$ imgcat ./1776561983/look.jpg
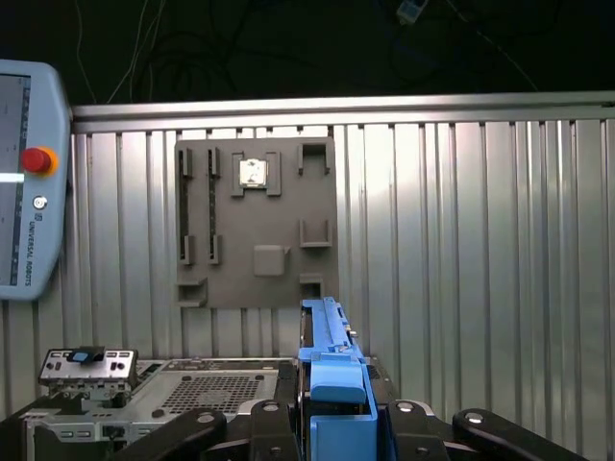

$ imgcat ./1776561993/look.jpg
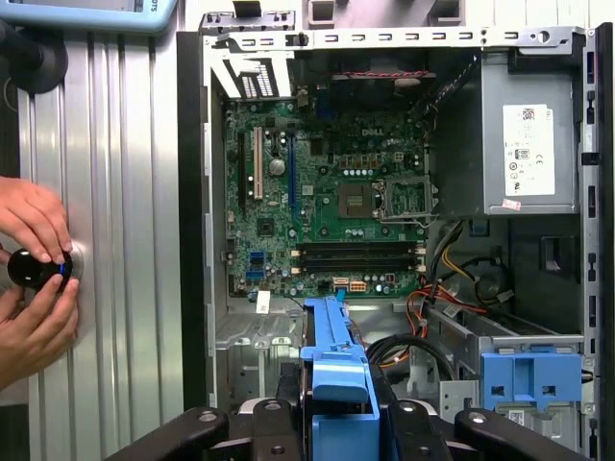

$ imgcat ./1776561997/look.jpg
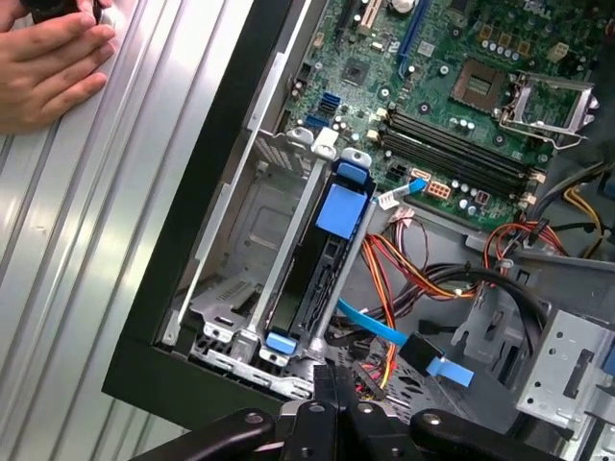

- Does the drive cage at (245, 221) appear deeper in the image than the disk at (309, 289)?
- Yes
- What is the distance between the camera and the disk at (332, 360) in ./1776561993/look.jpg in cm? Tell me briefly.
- Somewhere near 13.5 centimetres.
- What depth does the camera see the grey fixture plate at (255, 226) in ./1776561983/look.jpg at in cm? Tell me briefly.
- Close to 48.5 centimetres.
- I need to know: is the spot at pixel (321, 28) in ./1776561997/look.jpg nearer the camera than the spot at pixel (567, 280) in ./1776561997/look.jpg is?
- No
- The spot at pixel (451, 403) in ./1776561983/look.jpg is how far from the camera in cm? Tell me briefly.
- Close to 49.3 centimetres.
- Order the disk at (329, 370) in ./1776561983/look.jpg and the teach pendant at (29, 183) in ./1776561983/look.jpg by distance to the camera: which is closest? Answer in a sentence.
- The disk is the nearer one.
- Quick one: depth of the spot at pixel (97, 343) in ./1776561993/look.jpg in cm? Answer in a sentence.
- The depth is 49.2 centimetres.
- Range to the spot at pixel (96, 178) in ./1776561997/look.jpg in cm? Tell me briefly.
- Close to 38.2 centimetres.
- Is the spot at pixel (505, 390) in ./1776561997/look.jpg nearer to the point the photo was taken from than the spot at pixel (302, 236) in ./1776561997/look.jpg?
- No
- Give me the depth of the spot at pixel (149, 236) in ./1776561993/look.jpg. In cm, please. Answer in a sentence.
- It's about 48.8 centimetres away.
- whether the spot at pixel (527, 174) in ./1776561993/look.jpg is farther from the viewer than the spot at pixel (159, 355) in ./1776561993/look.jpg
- No
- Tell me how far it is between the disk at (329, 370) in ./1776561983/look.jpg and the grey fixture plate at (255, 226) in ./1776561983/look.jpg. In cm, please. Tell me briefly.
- Around 36.7 centimetres.
